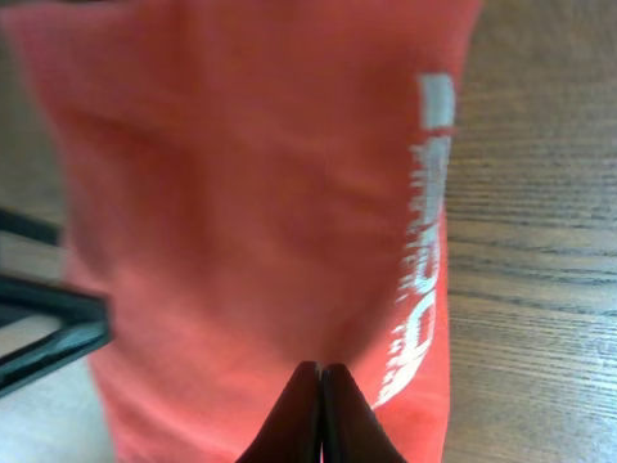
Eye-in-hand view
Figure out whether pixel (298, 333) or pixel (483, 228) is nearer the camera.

pixel (483, 228)

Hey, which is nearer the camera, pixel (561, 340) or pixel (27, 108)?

pixel (561, 340)

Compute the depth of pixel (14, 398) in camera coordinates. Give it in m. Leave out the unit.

0.365

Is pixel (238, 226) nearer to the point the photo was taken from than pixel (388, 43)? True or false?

false

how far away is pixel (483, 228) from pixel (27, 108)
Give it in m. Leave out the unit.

0.227

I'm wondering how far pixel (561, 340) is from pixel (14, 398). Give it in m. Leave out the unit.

0.422

